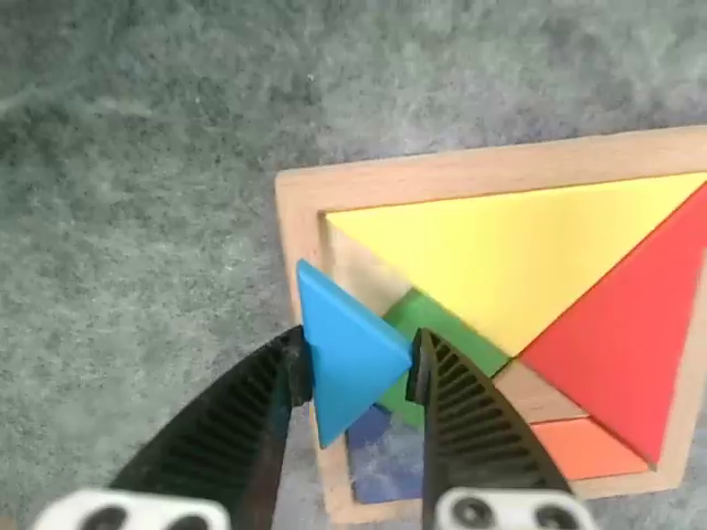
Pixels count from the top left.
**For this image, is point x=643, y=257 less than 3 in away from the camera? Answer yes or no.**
No.

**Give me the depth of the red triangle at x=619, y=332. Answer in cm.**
15.0 cm or so.

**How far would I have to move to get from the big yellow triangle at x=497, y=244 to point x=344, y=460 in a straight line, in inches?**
I get 3.4 in.

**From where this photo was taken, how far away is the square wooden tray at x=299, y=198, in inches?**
The depth is 4.9 in.

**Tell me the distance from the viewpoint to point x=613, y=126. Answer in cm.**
Roughly 13.5 cm from the viewpoint.

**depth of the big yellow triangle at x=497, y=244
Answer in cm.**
13.5 cm.

